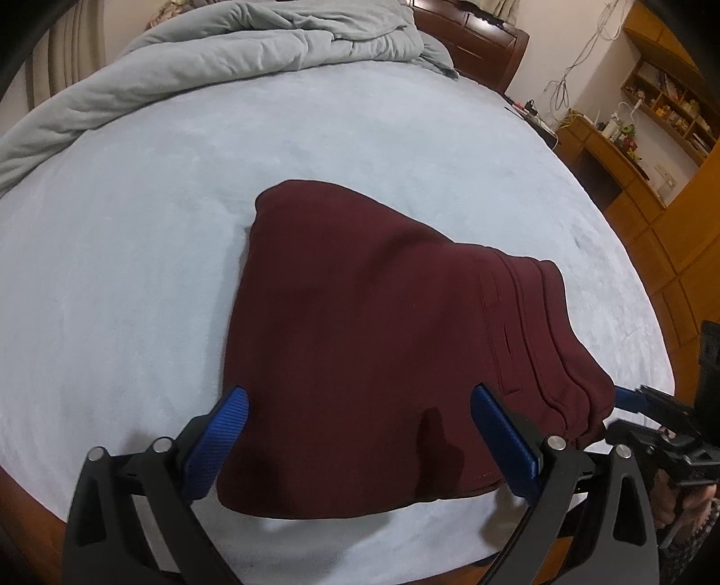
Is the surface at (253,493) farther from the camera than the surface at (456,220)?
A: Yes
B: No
B
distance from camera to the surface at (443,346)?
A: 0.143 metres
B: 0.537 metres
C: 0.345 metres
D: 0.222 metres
A
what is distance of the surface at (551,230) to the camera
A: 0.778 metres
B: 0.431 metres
B
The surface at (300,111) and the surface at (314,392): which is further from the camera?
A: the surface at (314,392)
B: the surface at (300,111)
B
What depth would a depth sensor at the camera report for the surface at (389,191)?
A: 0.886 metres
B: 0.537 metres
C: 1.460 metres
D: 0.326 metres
D
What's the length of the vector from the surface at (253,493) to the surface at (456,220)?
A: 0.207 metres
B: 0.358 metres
B
